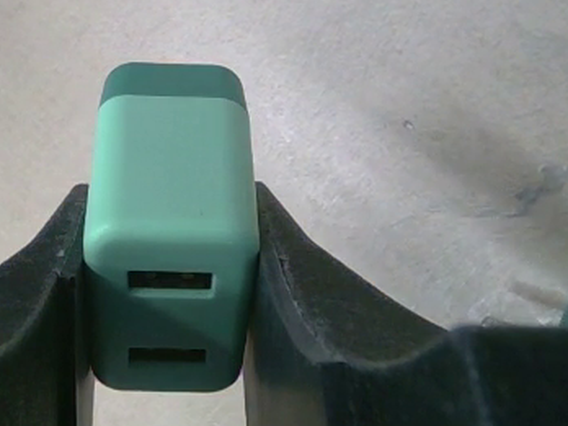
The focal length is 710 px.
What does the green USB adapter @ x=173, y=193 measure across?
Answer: 25 mm
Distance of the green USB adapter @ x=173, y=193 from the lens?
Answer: 108 mm
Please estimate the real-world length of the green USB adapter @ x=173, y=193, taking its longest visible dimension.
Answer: 56 mm
